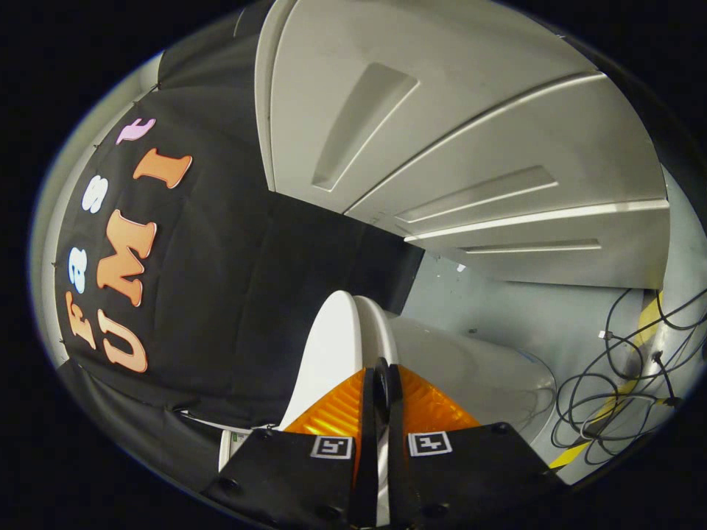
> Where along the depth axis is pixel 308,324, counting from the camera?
1.145 m
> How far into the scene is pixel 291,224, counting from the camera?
1.016 m
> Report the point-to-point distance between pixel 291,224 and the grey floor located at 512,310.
0.917 m
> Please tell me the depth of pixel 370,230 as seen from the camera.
1.163 m
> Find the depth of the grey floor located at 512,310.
0.442 m
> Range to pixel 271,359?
1.109 m
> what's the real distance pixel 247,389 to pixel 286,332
0.530 m
